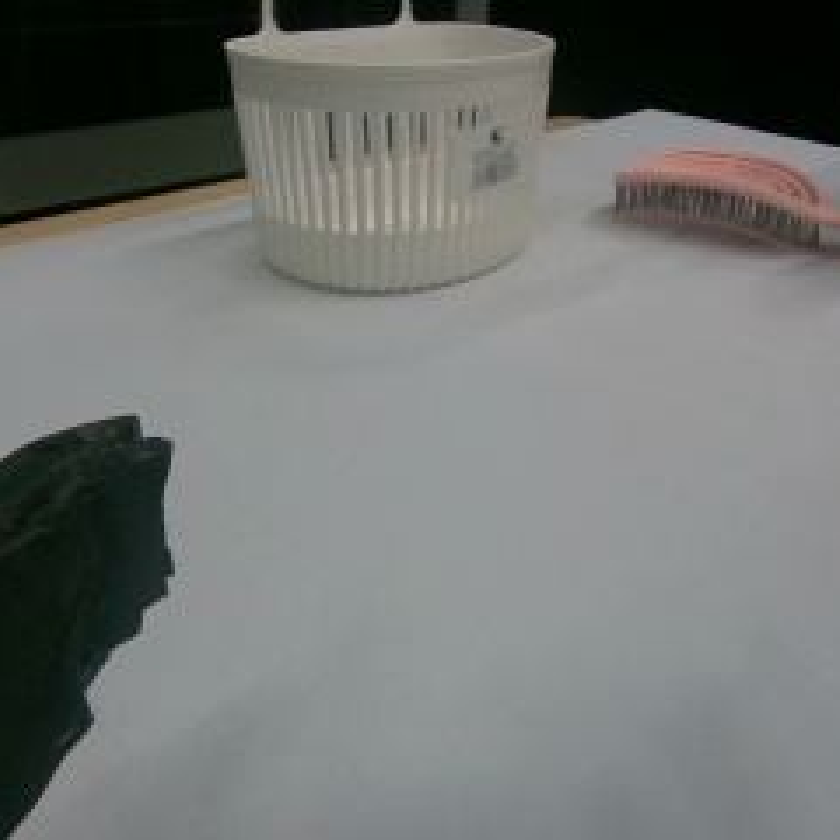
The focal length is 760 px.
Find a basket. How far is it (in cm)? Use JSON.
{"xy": [390, 113], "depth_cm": 31.1}
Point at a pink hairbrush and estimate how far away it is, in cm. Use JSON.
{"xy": [736, 190], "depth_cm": 41.8}
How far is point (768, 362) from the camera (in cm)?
31.6
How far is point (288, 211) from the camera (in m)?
0.350
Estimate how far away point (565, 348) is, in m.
0.322
